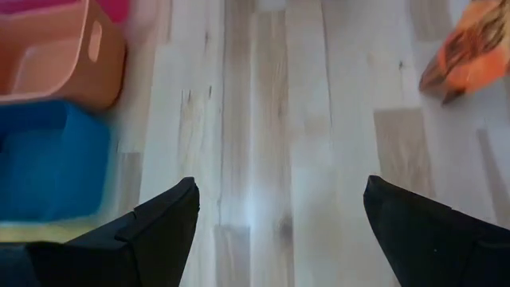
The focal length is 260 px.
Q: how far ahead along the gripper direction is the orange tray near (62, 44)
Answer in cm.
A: about 30.7 centimeters
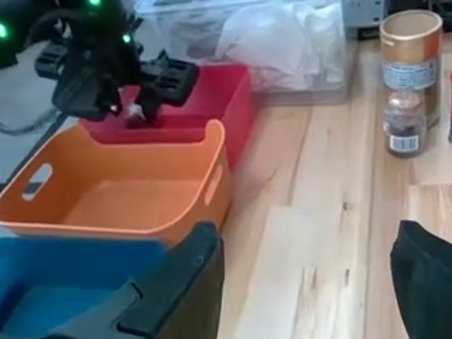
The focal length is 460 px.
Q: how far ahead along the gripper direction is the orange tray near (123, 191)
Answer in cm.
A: about 38.0 centimeters
